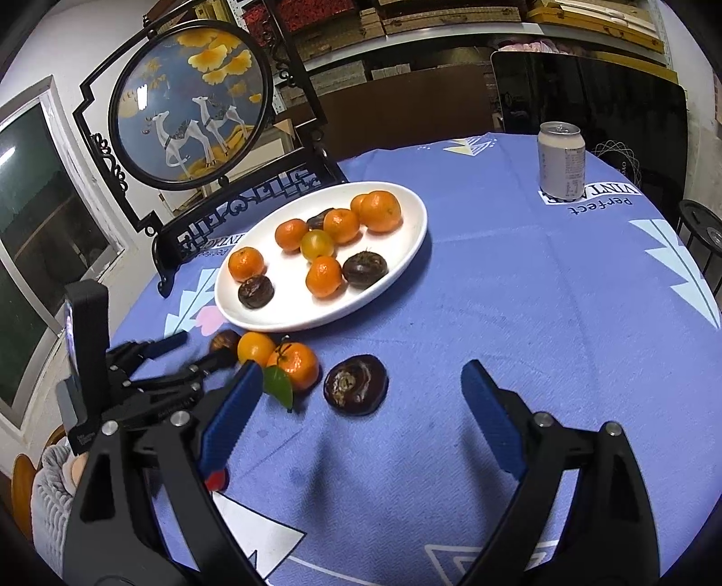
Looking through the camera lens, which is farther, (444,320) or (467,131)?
(467,131)

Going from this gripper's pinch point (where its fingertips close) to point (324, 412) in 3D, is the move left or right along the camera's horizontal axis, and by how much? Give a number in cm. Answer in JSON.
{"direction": "left", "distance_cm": 2.8}

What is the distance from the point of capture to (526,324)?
0.182m

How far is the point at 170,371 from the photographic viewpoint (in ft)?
0.871

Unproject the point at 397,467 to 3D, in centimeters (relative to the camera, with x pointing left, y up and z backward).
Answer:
(-2.2, -11.2, -14.4)

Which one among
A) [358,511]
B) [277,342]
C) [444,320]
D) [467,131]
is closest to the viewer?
[358,511]

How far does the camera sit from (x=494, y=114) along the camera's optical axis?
0.813 metres

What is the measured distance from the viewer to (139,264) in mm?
1041

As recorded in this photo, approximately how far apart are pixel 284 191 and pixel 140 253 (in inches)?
44.17

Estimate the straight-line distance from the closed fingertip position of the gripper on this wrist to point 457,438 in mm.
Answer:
83

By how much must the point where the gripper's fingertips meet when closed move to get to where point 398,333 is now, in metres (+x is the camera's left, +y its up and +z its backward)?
(-0.029, -0.001, -0.089)

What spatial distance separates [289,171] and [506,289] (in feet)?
1.275

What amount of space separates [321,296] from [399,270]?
76 millimetres

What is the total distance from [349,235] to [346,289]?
7.2 cm

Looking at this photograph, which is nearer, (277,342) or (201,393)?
(201,393)

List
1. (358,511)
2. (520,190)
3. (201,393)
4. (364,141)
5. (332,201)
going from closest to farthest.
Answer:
(358,511) → (201,393) → (520,190) → (332,201) → (364,141)

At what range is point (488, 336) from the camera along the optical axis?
0.188 meters

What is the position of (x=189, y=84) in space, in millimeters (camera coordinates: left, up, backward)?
(273, 322, -288)

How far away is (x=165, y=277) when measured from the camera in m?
0.418

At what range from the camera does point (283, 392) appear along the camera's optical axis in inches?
6.77

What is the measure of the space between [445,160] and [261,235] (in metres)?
0.326

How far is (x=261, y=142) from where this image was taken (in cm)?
107.7

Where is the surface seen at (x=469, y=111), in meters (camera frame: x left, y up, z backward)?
(-0.406, 0.657, -0.831)

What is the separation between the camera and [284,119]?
1014 millimetres

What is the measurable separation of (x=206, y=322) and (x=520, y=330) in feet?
1.117

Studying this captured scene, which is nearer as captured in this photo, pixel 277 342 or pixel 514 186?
pixel 277 342

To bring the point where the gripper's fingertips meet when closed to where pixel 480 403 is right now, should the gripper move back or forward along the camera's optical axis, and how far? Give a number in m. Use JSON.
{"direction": "back", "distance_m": 0.039}
